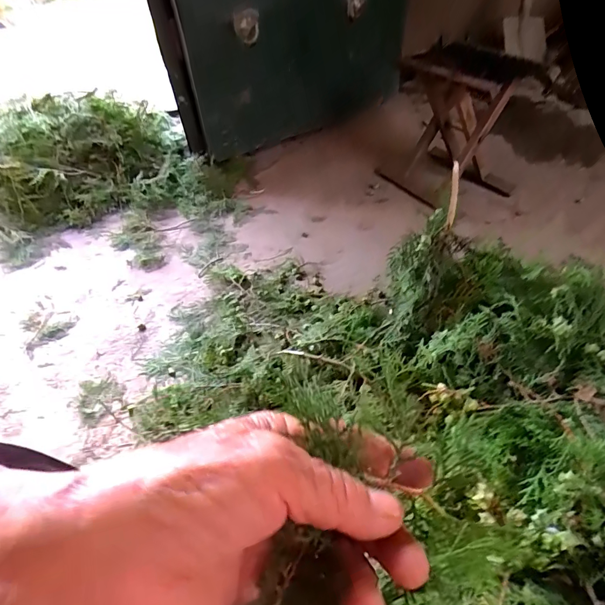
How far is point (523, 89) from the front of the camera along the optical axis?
1.568 metres

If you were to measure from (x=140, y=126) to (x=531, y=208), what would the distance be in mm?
1156

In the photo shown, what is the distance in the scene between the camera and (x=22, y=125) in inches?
49.27

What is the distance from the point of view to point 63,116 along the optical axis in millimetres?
1255

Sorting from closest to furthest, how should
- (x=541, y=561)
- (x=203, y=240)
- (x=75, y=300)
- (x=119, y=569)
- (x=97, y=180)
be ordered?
1. (x=119, y=569)
2. (x=541, y=561)
3. (x=75, y=300)
4. (x=203, y=240)
5. (x=97, y=180)

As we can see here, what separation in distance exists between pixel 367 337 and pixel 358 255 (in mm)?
433

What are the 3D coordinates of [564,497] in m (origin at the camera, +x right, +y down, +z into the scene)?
(0.218, 0.162, 0.347)

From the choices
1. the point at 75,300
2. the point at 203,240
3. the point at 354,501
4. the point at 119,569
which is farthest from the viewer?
the point at 203,240

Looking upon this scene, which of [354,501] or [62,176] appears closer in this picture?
[354,501]

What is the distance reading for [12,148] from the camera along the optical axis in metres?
1.208

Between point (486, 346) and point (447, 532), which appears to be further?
point (486, 346)

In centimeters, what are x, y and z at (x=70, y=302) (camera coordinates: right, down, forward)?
(-53.9, -0.1, 96.8)

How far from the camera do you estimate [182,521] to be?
12.9cm

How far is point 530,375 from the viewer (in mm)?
464

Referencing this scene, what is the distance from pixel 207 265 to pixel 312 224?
0.988ft

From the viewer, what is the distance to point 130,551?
0.411 ft

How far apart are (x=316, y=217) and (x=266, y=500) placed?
1046mm

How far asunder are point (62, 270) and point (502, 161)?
1.199m

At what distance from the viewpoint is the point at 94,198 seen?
3.997ft

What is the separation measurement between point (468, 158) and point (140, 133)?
3.194ft

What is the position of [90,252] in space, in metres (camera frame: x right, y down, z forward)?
(-0.562, -0.132, 1.107)

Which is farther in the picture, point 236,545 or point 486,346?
point 486,346

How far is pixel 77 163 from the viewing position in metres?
1.260
